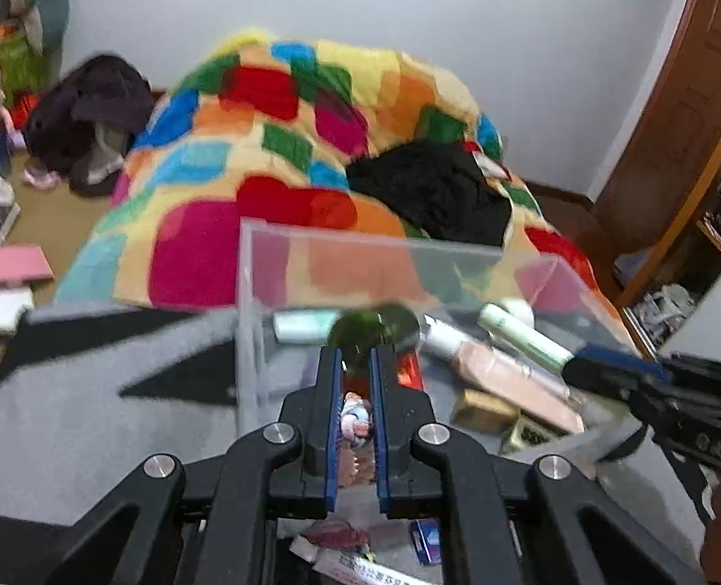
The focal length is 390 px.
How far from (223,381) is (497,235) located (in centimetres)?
57.3

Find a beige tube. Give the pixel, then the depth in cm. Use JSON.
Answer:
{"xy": [511, 377], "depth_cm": 26.6}

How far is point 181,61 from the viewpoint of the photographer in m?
1.302

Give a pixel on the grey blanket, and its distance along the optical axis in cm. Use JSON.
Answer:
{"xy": [106, 421], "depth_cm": 16.7}

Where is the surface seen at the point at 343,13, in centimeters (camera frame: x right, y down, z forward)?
(-7.2, -114.3, 130.4)

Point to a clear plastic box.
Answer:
(258, 282)

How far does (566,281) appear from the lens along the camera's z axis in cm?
29.4

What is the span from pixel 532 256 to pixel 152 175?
0.554 metres

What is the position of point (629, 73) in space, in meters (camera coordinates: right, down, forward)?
(1.607, -1.251, 1.619)

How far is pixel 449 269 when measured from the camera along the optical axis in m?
0.274

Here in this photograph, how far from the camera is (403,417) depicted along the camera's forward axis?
0.090 metres

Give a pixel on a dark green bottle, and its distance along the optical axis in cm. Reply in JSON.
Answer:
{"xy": [375, 333], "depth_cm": 20.8}

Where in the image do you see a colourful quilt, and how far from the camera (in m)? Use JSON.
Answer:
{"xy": [258, 156], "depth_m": 0.573}

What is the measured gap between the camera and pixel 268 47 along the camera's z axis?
2.326 ft

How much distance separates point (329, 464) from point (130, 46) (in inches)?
70.69

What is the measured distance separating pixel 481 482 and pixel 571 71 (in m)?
2.247

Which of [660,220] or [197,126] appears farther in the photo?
[660,220]

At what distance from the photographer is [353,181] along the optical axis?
0.688 meters

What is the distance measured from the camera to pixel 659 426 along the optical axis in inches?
4.72

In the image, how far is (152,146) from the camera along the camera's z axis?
593mm

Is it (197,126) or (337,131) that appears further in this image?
(337,131)

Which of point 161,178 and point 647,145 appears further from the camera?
point 647,145
